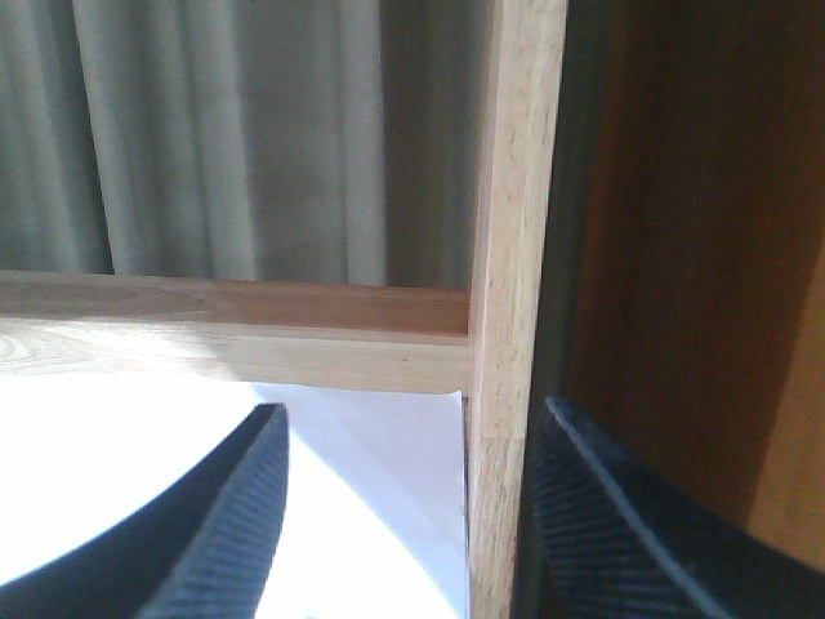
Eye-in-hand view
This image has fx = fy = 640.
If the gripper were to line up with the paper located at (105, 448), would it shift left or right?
left

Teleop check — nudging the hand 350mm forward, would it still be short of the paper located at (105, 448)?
nope

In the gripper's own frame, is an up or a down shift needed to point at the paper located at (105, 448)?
down

